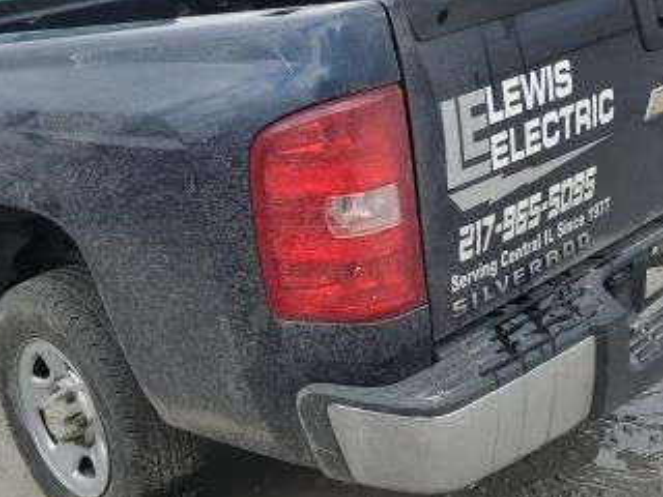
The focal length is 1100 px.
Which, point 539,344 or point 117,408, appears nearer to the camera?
point 539,344

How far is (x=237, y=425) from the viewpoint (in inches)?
96.7

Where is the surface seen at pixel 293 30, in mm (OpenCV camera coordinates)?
(-74, -418, 2091)

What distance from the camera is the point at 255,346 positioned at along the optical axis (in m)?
2.31

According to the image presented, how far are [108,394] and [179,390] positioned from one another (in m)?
0.36

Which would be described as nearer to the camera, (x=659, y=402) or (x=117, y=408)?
(x=117, y=408)

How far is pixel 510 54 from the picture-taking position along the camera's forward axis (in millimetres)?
2297

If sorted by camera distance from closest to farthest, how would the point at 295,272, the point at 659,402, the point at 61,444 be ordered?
the point at 295,272 < the point at 61,444 < the point at 659,402

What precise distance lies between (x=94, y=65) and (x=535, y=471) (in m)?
1.82

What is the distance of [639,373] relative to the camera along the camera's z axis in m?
2.54

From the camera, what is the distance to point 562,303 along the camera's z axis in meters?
2.46

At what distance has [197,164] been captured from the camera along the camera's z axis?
2234 mm

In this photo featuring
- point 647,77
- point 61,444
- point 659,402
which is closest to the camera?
point 647,77

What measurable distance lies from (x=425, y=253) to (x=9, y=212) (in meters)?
1.31

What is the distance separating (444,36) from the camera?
2.17m

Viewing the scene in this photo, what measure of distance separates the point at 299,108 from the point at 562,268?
32.0 inches

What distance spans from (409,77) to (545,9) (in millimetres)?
442

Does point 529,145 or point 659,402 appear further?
point 659,402

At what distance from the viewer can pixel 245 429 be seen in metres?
2.45

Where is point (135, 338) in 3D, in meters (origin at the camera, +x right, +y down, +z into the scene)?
(-0.46, 0.21, 2.56)

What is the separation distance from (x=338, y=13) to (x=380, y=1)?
0.09 meters

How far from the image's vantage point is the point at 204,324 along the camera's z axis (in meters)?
2.37

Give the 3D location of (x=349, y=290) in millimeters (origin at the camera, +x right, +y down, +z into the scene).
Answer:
(33, 83, 2178)
